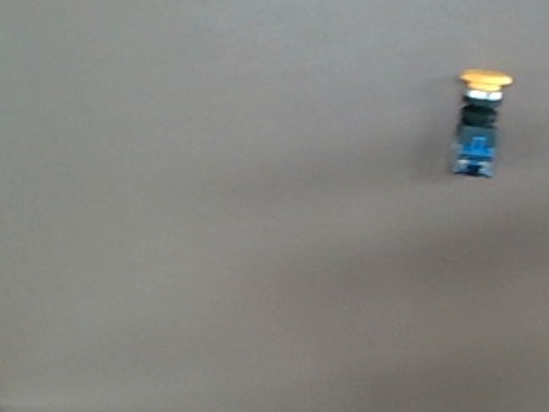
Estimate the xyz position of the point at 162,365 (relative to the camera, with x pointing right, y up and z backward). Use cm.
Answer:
(-10.1, -14.8, -63.6)

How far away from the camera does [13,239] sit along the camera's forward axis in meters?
0.632

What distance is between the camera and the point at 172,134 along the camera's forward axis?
58.3 centimetres

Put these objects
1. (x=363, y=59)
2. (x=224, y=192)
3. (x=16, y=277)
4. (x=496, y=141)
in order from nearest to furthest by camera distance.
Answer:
(x=496, y=141), (x=363, y=59), (x=224, y=192), (x=16, y=277)

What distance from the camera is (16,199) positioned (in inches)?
24.48

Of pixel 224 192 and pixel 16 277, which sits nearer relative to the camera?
pixel 224 192

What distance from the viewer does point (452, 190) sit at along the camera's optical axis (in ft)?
1.808

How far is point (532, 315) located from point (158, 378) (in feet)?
1.135

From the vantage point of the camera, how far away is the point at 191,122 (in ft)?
1.894

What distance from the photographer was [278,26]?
0.546 m

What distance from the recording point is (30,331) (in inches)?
25.65

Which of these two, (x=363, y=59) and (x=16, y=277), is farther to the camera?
(x=16, y=277)

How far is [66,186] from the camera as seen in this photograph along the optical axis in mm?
611

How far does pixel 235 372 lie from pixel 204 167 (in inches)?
7.54

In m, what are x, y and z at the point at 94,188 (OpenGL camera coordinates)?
(-0.152, 0.014, -0.607)

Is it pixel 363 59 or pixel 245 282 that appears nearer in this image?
pixel 363 59

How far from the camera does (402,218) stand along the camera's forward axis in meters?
0.564

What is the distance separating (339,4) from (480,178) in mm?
181

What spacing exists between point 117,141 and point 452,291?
31.4 centimetres

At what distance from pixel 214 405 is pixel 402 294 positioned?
207mm

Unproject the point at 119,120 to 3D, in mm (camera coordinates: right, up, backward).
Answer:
(-128, 71, -588)

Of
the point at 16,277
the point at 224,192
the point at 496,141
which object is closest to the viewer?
the point at 496,141

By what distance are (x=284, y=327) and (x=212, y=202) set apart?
12.8cm
